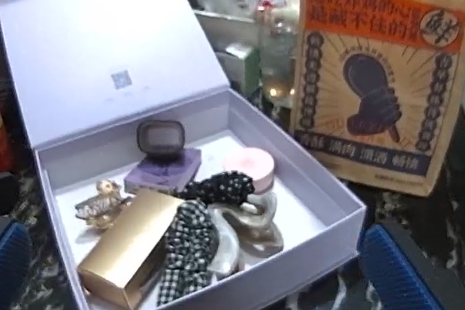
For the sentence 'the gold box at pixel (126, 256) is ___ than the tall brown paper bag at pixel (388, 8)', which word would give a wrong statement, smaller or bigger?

bigger

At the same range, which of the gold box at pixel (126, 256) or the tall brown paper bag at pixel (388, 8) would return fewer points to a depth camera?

the gold box

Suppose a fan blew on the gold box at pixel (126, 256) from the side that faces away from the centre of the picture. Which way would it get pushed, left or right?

right

